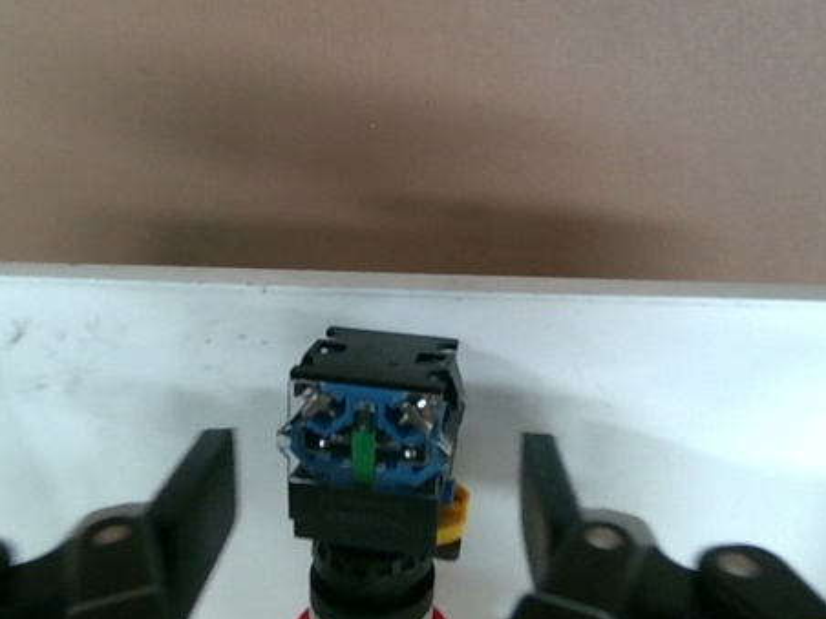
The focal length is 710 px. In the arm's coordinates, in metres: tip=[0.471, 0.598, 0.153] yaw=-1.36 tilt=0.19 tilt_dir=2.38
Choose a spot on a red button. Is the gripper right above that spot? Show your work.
Red button: at (371, 470)
Going straight down, the gripper lands at: (382, 462)
Gap right in the image ≈ 0.002 m
Gap up in the image ≈ 0.008 m
Image right, in the arm's axes = (cos(yaw), sin(yaw)) = (cos(-1.36), sin(-1.36)) = (0.209, -0.978)
Image up, in the arm's axes = (-sin(yaw), cos(yaw)) = (0.978, 0.209)
Move = gap right × image right + gap up × image up = 0.002 × (0.209, -0.978) + 0.008 × (0.978, 0.209) = (0.008, 0.000) m
New position = tip + move = (0.471, 0.598) + (0.008, 0.000) = (0.479, 0.598) m
Distance to move = √(0.008² + 0.000²) = 0.008 m
Lined up (within 0.02 m)? 0.008 < 0.02, so yes
